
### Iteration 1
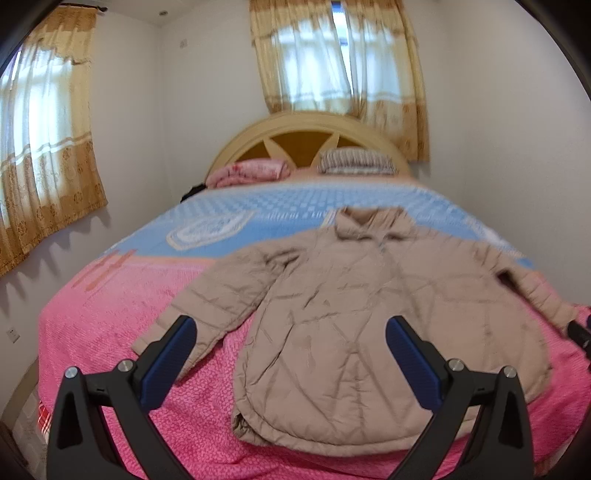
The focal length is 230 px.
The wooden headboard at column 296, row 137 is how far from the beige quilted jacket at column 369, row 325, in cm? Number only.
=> 184.4
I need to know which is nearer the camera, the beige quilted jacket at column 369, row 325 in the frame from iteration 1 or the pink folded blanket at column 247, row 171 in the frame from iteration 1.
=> beige quilted jacket
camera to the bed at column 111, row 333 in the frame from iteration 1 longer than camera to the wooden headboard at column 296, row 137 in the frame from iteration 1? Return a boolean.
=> False

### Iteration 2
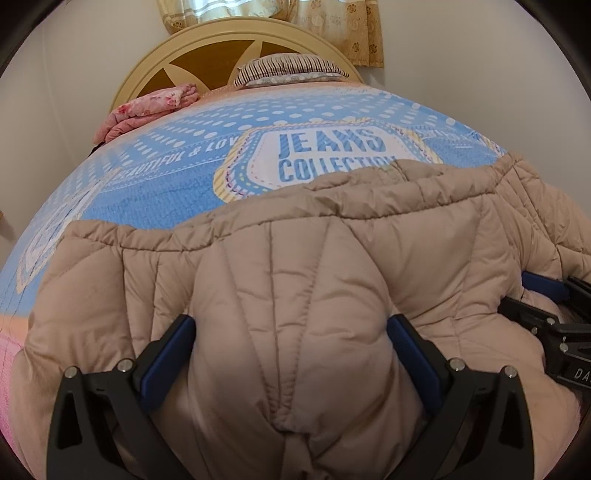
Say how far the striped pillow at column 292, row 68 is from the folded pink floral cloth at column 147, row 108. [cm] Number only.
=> 76.7
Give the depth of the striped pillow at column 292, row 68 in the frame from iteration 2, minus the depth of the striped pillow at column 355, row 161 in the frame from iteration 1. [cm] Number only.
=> -62.8

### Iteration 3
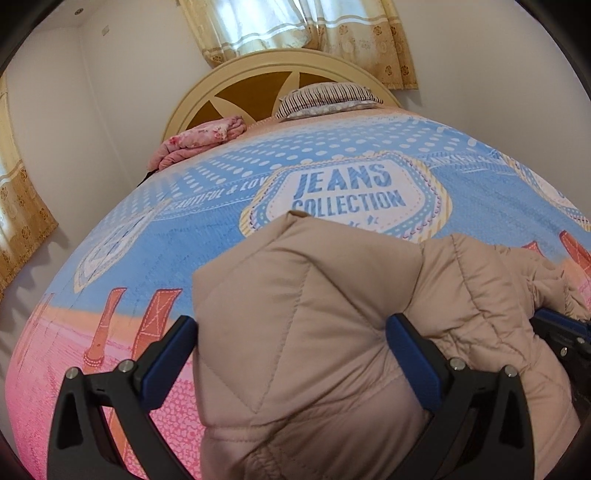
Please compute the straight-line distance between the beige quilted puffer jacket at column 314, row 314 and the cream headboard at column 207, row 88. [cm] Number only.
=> 175.4
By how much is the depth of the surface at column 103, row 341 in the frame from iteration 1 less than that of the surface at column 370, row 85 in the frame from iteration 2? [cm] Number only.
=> 97.7
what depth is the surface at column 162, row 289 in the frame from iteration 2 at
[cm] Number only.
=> 11.5
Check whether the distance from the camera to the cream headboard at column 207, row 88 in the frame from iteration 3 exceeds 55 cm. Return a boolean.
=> True
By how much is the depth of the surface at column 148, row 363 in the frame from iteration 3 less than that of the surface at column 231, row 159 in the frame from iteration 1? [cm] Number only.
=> 186.6
